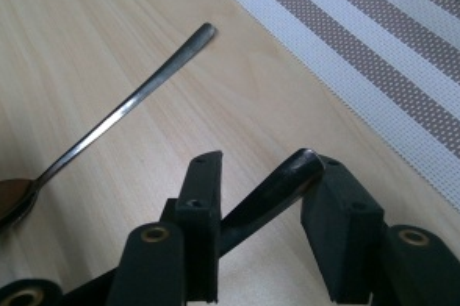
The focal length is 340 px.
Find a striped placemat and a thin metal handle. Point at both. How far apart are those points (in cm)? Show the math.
Striped placemat: at (443, 67), depth ≈ 14.2 cm
Thin metal handle: at (204, 35), depth ≈ 18.8 cm
Gap in the image plane ≈ 10.8 cm
Depth gap = 18.8 - 14.2 = 4.6 cm
Straight-line distance = √(gap in the image plane² + depth gap²) = √(10.8² + 4.6²) = 11.7 cm
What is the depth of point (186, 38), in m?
0.192
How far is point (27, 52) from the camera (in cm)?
23.5
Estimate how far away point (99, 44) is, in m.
0.214
